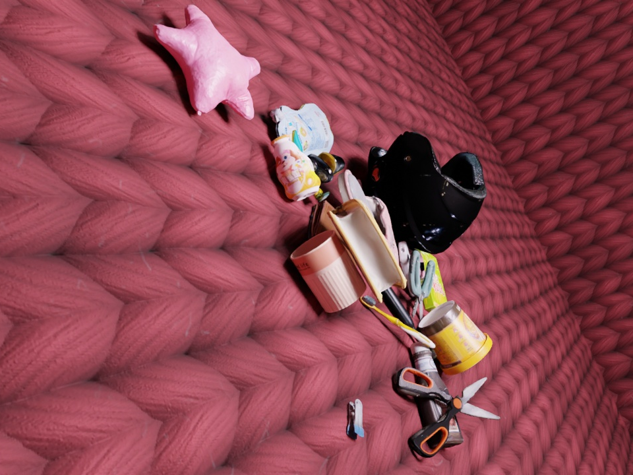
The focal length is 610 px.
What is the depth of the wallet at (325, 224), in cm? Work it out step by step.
Opposite edges: (313, 206), (349, 252)
Actual span ≈ 10.4 cm
Apparent span = √((349 - 313)² + (252 - 206)²) = 58 px
Distance = focal length · actual span / apparent span = 610 · 10.4 / 58 = 109.4 cm
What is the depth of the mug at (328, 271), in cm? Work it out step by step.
Opposite edges: (308, 239), (351, 305)
Actual span ≈ 12.5 cm
Apparent span = √((351 - 308)² + (305 - 239)²) = 79 px
Distance = focal length · actual span / apparent span = 610 · 12.5 / 79 = 96.5 cm
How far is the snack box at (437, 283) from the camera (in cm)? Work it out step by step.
Opposite edges: (425, 252), (430, 311)
Actual span ≈ 13.6 cm
Apparent span = √((430 - 425)² + (311 - 252)²) = 59 px
Distance = focal length · actual span / apparent span = 610 · 13.6 / 59 = 140.6 cm
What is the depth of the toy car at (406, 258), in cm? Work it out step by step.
Opposite edges: (402, 241), (406, 278)
Actual span ≈ 8.2 cm
Apparent span = √((406 - 402)² + (278 - 241)²) = 37 px
Distance = focal length · actual span / apparent span = 610 · 8.2 / 37 = 135.2 cm
